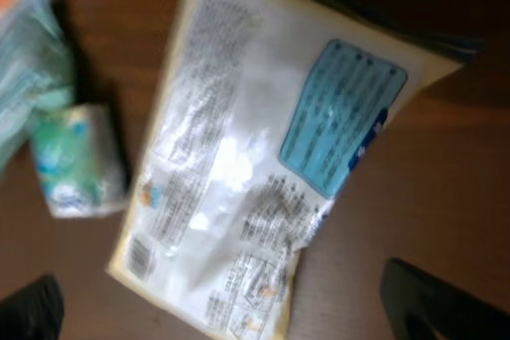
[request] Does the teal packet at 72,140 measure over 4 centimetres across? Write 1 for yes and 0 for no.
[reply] 1
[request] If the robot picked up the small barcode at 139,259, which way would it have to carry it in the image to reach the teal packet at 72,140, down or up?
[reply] up
